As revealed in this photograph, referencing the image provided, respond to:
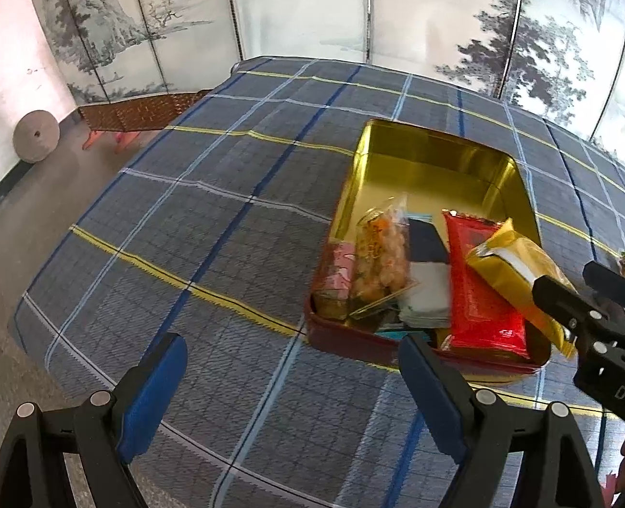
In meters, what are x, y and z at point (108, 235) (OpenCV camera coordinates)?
(-0.223, -0.020, 0.270)

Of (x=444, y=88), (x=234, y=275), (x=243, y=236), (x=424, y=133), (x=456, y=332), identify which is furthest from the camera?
(x=444, y=88)

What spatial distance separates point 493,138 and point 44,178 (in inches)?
100.67

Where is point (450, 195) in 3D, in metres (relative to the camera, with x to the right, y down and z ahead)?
(0.149, -0.062, 0.291)

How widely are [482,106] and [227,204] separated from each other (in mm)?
479

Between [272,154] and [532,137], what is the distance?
0.441m

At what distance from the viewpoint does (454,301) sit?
16.6 cm

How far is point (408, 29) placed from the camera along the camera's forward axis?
0.744m

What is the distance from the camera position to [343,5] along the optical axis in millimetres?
738

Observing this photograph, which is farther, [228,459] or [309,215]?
[309,215]

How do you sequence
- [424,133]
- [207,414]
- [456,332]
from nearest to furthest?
[456,332] → [207,414] → [424,133]

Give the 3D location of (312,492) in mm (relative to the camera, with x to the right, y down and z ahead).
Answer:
(3, 150, 142)

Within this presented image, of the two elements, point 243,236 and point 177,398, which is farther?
point 243,236

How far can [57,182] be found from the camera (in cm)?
142.2

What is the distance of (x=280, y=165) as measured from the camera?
322 millimetres

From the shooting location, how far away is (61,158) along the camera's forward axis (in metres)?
1.602

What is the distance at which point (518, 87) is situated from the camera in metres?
0.714

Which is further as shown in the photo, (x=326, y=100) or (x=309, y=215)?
(x=326, y=100)

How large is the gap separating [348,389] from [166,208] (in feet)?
0.830

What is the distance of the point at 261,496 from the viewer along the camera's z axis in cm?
14.0

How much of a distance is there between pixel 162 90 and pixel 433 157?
1464 millimetres

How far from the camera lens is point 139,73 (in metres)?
1.123

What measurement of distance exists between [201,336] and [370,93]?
43.9 cm
